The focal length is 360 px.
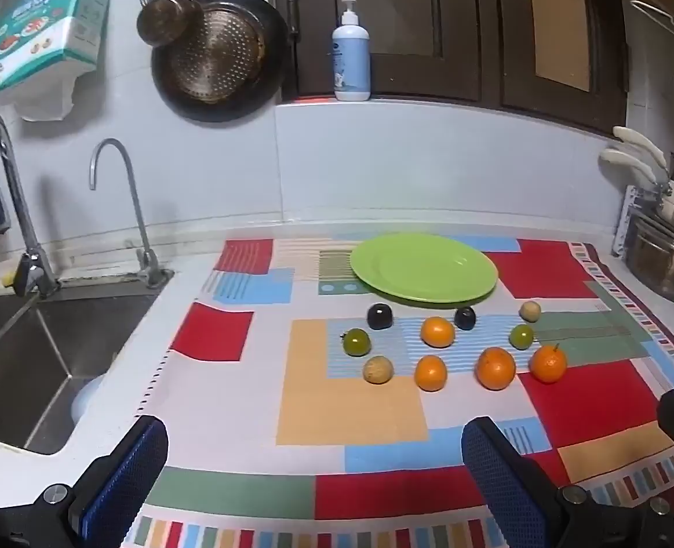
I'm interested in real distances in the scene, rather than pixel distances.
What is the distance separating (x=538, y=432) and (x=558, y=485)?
0.058 m

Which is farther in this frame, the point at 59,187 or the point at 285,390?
the point at 59,187

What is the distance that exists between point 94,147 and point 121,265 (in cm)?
23.8

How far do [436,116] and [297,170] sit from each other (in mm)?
246

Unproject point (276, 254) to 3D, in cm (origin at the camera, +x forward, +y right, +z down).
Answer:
(57.4, -9.8, -3.2)

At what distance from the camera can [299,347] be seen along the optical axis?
0.372 meters

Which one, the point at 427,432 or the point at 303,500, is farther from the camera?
the point at 427,432

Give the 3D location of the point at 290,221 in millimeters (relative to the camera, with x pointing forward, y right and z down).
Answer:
(604, -79, -90)

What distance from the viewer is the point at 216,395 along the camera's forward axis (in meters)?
0.306

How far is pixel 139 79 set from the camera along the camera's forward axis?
46.9cm

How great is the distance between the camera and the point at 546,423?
0.263m

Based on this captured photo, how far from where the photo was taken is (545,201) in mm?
596

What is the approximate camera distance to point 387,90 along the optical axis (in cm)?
56.9

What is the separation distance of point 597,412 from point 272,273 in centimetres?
46.3

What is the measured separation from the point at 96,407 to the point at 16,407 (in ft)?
1.265

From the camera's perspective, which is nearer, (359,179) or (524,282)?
(524,282)

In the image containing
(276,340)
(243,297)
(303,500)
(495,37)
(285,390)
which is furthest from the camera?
(495,37)

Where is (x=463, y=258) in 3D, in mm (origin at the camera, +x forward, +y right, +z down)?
(537, 199, -27)

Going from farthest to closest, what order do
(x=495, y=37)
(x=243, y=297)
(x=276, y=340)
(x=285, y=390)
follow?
(x=495, y=37), (x=243, y=297), (x=276, y=340), (x=285, y=390)

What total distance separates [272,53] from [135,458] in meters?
0.531

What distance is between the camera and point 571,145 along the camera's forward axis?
0.541 m

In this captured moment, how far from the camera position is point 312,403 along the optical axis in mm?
299

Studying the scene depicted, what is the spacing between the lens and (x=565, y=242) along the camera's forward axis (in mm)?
608
